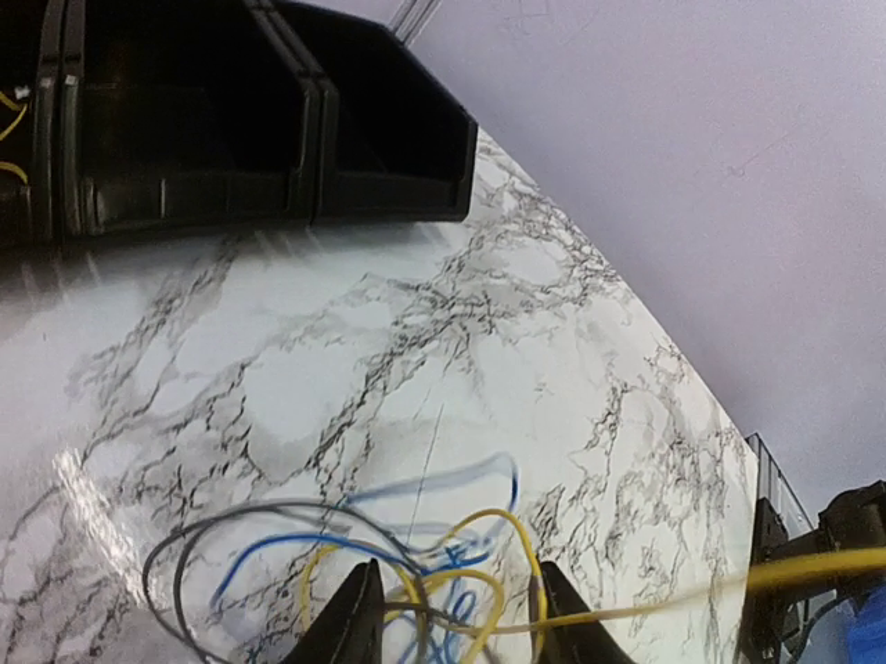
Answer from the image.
Question: Hit the black three-compartment bin at (180, 114) from its left side, as seen in the image: would it move toward the picture's middle?
Answer: yes

Question: Suppose the lens faces south horizontally: is the marble at (195, 376) more to the east or west of the image centre?
Answer: east

